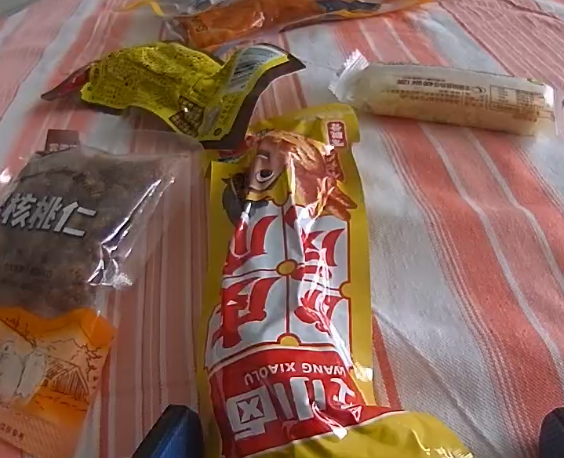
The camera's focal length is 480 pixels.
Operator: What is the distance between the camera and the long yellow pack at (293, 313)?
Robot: 11.4 cm.
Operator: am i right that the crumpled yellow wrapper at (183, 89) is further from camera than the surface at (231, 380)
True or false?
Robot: True.
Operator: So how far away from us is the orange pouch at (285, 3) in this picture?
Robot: 28.3 cm.
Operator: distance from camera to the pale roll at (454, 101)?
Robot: 19.1 cm.
